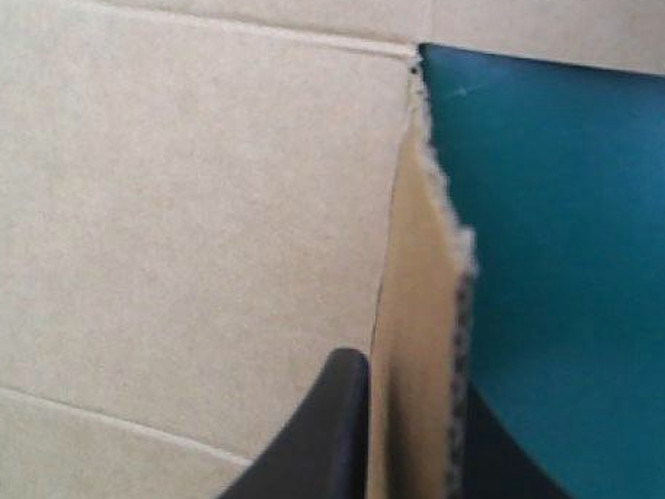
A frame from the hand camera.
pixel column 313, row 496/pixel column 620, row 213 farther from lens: Pixel column 620, row 213.
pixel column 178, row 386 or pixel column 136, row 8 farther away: Pixel column 178, row 386.
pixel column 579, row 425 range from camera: 15.0 cm.
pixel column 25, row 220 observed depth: 18.6 cm.
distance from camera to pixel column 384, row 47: 14.3 cm.
